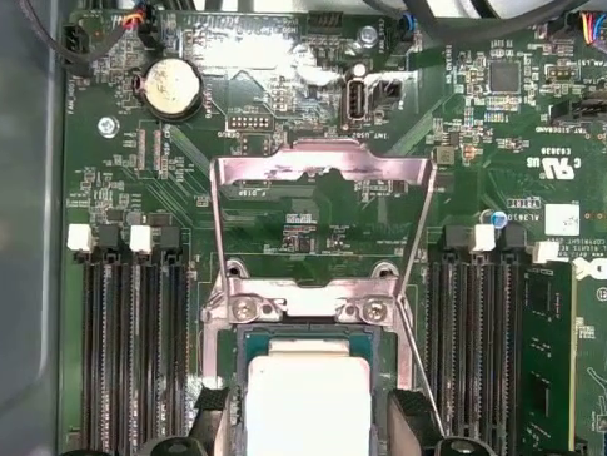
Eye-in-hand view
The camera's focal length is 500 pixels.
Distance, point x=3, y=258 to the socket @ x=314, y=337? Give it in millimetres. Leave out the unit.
104
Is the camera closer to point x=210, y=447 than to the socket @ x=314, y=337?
yes
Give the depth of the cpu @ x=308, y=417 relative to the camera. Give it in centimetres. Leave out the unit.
17.4
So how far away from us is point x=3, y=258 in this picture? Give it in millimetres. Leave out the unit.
143
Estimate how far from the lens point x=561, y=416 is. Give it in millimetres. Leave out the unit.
159
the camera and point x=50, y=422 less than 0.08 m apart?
no
